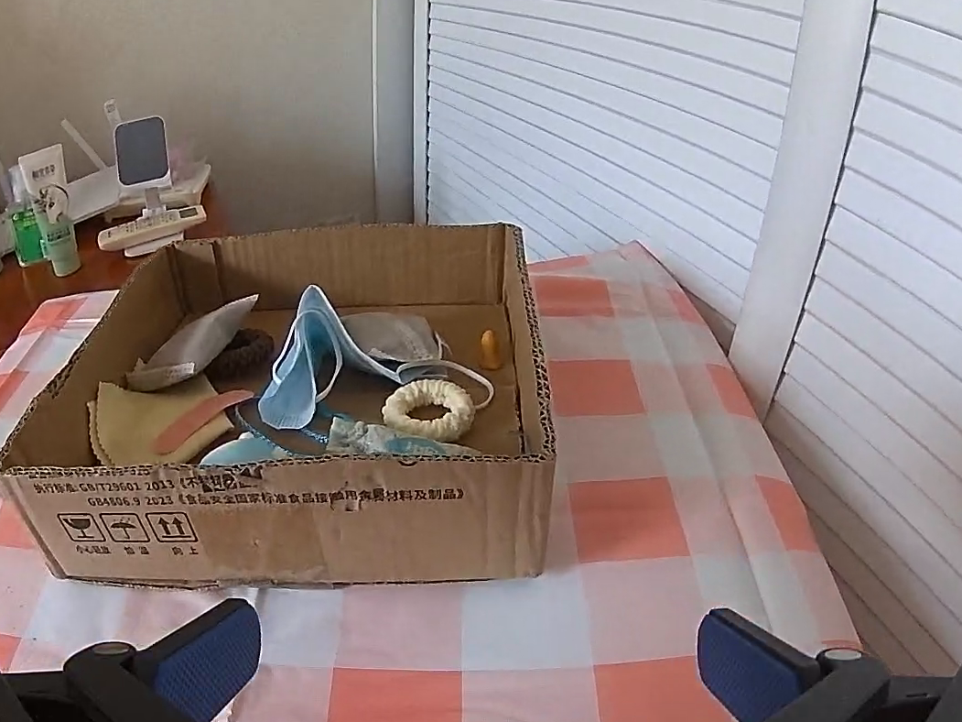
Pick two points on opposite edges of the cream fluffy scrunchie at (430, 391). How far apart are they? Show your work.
Real size ≈ 4.7 cm
Edge pixels: (387, 399), (474, 416)
Size in pixels = sqrt((474 - 387)^2 + (416 - 399)^2) = 89 px
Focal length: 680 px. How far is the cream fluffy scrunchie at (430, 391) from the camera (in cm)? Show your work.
Depth = focal length * real size / size in pixels = 680 * 4.7 / 89 = 35.9 cm
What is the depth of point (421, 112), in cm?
94.5
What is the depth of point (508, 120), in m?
0.733
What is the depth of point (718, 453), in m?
0.373
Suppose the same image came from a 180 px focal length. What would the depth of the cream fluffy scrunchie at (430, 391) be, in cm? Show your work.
Depth = focal length * real size / size in pixels = 180 * 4.7 / 89 = 9.5 cm
